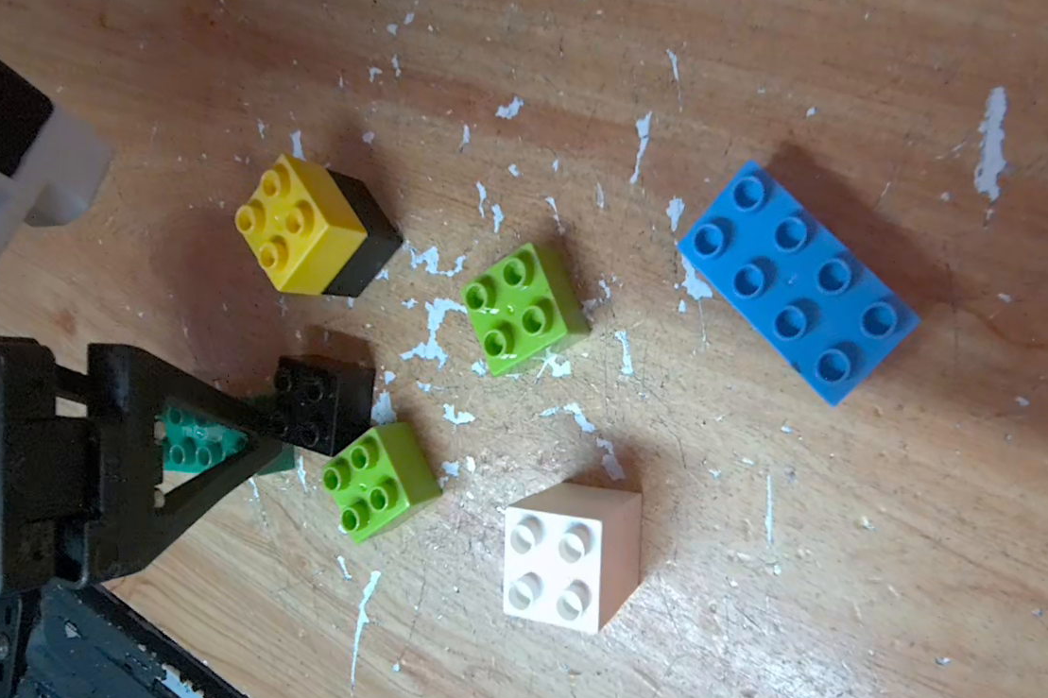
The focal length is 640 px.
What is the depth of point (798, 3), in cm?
19.2
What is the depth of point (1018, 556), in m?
0.18
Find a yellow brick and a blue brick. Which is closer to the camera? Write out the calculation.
Yellow brick: pixel (300, 223), depth ≈ 21.7 cm
Blue brick: pixel (765, 255), depth ≈ 18.1 cm
Comparison: 18.1 < 21.7
Closer to the camera: blue brick
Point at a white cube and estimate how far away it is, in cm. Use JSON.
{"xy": [570, 526], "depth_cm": 19.0}
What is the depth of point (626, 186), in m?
0.22
